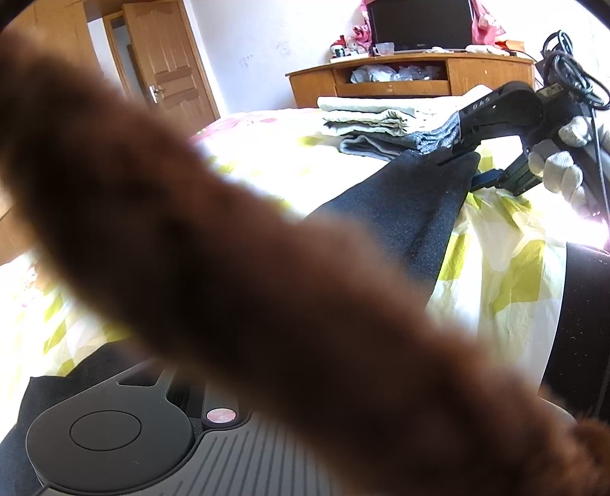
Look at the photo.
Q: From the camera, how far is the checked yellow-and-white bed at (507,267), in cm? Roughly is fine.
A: ~18 cm
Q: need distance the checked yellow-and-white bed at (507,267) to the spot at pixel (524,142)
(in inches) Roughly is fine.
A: ~5 in
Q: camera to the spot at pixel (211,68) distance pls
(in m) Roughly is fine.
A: ~2.51 m
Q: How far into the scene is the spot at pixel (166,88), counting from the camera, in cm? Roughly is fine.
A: ~211 cm
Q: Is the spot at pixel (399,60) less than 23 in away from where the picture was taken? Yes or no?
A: no
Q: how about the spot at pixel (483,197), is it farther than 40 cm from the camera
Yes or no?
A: no
